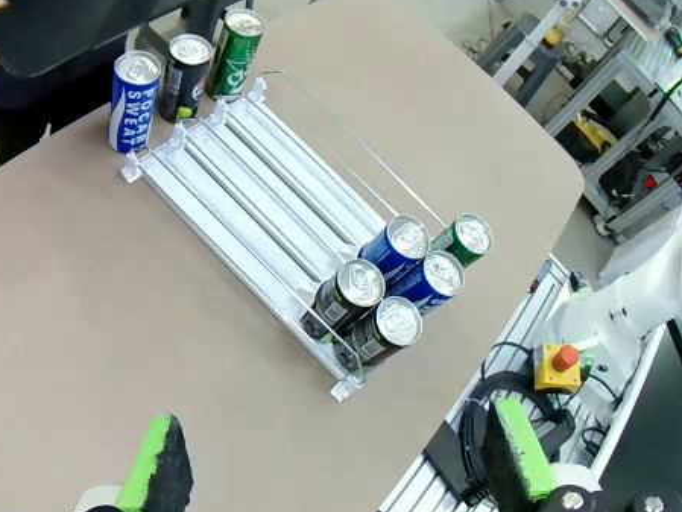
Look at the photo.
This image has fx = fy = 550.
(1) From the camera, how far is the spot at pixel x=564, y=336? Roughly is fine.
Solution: Approx. 97 centimeters.
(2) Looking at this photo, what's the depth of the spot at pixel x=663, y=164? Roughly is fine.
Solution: Approx. 230 centimeters.
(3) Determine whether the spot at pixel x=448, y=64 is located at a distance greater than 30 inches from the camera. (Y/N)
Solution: Y.
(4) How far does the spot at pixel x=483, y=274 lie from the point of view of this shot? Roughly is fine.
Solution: Approx. 79 centimeters.
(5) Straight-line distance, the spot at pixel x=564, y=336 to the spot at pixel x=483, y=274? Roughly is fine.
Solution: Approx. 30 centimeters.
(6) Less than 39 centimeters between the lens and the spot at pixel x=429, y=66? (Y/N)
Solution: N.
